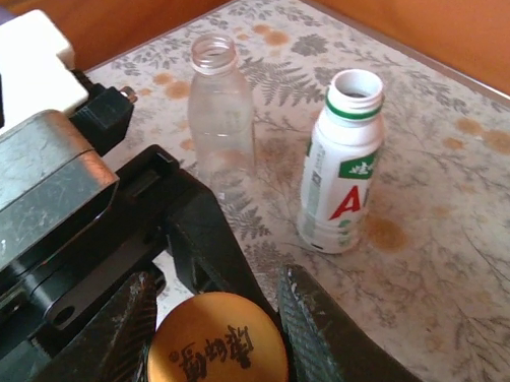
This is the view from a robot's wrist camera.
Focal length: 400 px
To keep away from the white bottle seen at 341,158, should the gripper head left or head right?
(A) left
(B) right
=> (A)
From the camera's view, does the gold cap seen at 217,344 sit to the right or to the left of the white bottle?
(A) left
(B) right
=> (A)
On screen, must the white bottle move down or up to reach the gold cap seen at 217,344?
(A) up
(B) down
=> (B)
